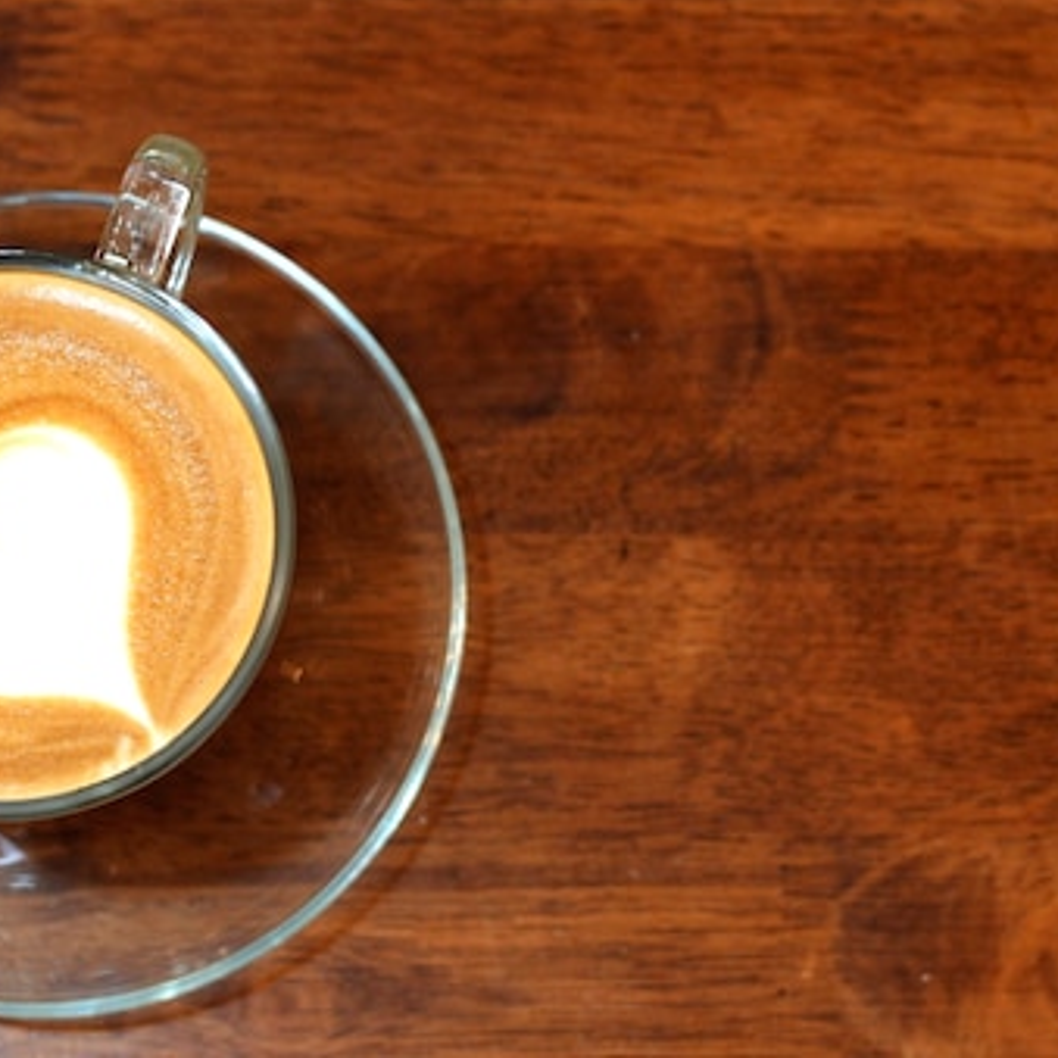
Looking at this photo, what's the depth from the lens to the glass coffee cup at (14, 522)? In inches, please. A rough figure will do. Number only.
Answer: 21
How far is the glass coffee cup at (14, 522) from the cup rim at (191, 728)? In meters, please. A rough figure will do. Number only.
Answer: 0.04
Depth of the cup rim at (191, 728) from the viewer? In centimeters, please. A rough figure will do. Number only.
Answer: 54
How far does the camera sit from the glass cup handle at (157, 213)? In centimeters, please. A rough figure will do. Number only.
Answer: 55
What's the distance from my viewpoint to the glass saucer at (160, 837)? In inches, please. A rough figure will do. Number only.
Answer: 22
